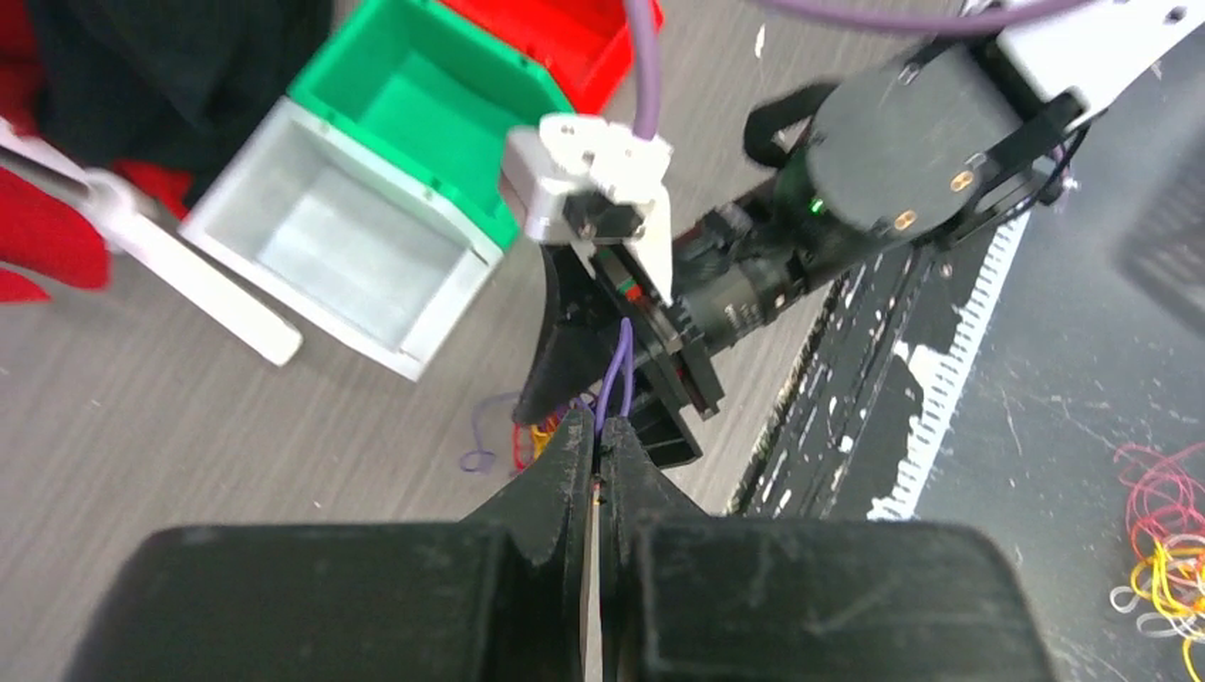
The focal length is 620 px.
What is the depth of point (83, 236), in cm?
36.3
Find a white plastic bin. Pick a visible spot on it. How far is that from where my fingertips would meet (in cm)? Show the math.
Where the fingertips would meet: pixel (591, 418), depth ≈ 14.9 cm
White plastic bin: pixel (357, 247), depth ≈ 49.6 cm
Forward = object depth − fingertip depth = 49.6 − 14.9 = 34.7 cm
Right of the fingertips ≈ -19.6 cm
Down from the fingertips ≈ -9.6 cm
Straight-line distance = √(forward² + right² + down²) = √(34.7² + (-19.6)² + (-9.6)²) = 41.0 cm
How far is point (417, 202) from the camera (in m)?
0.442
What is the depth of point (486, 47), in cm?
44.7
